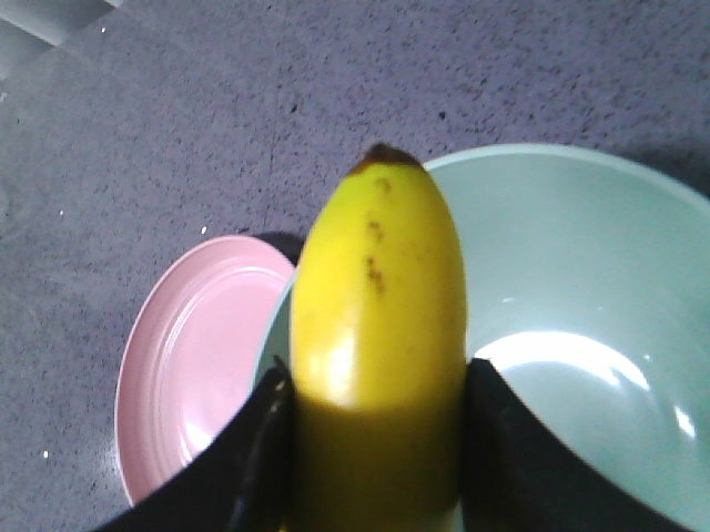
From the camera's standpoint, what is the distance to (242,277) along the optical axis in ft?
1.26

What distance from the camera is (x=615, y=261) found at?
21.0cm

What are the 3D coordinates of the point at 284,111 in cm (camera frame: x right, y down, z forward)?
(-5.8, -11.0, 42.0)

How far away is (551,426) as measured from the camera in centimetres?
24.1

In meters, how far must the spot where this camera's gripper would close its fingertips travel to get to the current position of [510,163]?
0.11

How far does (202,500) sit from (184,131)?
1.552ft

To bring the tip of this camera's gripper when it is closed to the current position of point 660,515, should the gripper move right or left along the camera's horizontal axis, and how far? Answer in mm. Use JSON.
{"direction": "right", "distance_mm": 34}

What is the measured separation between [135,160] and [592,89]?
1.401 ft

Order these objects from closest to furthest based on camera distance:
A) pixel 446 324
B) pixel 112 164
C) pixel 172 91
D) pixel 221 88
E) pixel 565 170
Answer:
1. pixel 446 324
2. pixel 565 170
3. pixel 221 88
4. pixel 172 91
5. pixel 112 164

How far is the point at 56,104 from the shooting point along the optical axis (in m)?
0.69

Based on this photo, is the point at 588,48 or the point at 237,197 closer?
the point at 588,48

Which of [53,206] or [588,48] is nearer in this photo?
[588,48]

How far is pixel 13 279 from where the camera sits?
25.18 inches

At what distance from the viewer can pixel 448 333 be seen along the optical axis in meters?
0.09

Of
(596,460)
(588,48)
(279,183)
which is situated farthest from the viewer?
(279,183)

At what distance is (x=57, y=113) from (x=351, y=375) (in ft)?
2.40

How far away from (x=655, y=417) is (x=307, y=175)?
0.26m

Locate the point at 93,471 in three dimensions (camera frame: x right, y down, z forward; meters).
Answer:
(-0.219, 0.179, 0.452)

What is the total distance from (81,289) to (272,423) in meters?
0.52

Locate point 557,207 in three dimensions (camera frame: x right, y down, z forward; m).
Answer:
(0.074, -0.017, 0.205)

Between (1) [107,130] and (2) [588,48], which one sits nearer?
(2) [588,48]

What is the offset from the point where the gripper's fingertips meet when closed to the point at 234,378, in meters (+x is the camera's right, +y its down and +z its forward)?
(-0.087, 0.054, 0.257)

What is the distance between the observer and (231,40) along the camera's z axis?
0.49 metres

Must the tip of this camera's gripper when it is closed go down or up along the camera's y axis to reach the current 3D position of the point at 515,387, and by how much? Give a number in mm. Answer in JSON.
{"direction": "down", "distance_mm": 30}

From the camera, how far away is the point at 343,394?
3.46 inches

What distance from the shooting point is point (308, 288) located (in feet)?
0.31

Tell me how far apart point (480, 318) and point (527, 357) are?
0.03 metres
